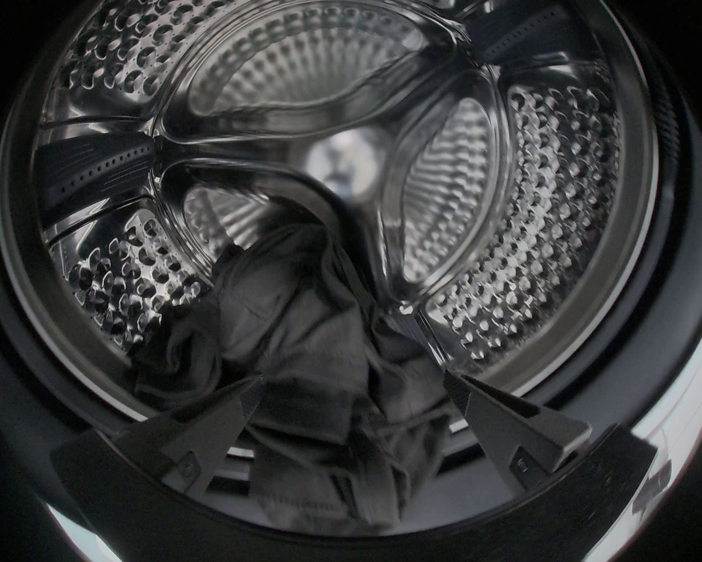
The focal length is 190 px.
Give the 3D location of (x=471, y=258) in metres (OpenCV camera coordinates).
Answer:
(0.202, -0.037, 0.282)

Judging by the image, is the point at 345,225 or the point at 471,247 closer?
the point at 345,225

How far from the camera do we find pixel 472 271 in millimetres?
276

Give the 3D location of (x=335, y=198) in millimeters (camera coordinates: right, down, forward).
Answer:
(-15, -95, 206)

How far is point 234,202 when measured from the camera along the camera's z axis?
0.681ft

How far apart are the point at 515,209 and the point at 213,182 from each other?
0.422 metres

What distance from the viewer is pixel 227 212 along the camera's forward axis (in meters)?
0.215

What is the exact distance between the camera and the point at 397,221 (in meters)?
0.238

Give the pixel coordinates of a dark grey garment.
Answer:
(315,367)

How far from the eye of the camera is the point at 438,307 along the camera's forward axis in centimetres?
30.3

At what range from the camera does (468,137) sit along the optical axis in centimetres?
20.3

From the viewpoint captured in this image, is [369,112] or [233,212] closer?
[369,112]

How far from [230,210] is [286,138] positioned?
0.384ft

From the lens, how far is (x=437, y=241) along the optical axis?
272 mm

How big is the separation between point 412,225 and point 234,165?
0.781 feet

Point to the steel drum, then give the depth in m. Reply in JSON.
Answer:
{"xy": [511, 184], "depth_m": 0.215}

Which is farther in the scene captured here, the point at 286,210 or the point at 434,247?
the point at 434,247

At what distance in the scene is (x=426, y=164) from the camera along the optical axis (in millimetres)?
213

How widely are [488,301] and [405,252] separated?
14.6cm
